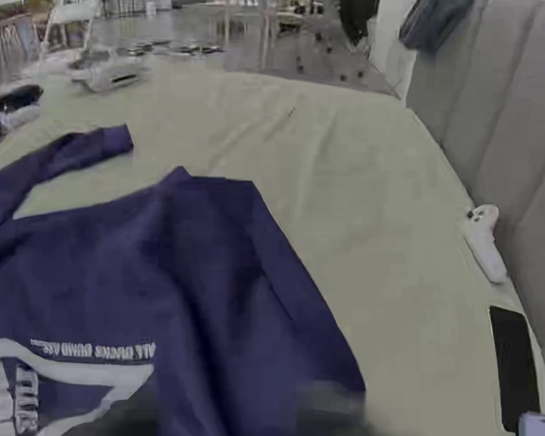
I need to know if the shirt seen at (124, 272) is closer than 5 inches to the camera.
Nope
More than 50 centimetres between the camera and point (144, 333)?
Nope
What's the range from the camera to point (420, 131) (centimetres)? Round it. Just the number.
72
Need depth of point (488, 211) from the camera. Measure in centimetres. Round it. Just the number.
41
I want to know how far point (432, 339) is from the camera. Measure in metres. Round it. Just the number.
0.29
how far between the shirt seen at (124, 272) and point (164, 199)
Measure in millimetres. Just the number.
111
